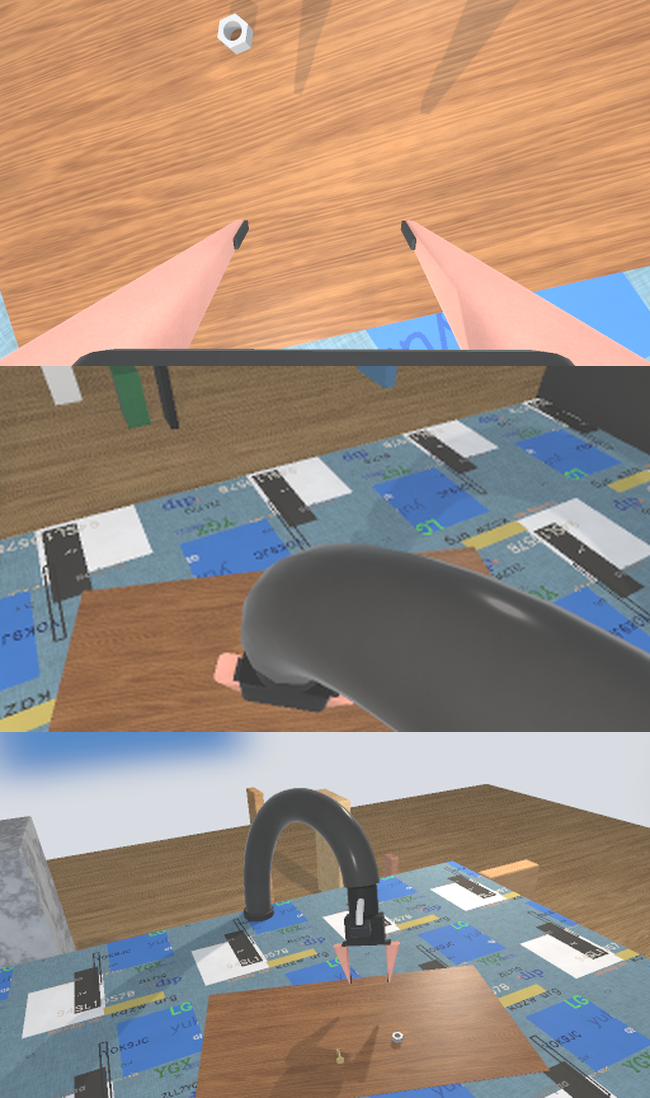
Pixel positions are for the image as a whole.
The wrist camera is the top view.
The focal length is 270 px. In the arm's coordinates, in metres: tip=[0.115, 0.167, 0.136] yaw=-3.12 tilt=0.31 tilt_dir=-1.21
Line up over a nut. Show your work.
Nut: at (228, 29)
Going straight down, the gripper lands at: (332, 210)
Error right in the image: about -0.070 m
Error up in the image: about 0.122 m
Image right, in the arm's axes = (cos(yaw), sin(yaw)) = (cos(-3.12), sin(-3.12)) = (-1.000, -0.022)
Image up, in the arm's axes = (-sin(yaw), cos(yaw)) = (0.022, -1.000)
Move = error right * image right + error up * image up = -0.070 * (-1.000, -0.022) + 0.122 * (0.022, -1.000) = (0.073, -0.120) m
Goal = tip + move = (0.115, 0.167) + (0.073, -0.120) = (0.188, 0.047) m
Distance to move = sqrt(0.073^2 + (-0.120)^2) = 0.140 m
Lined up before the move (within 0.02 m)? 0.140 >= 0.02, so no
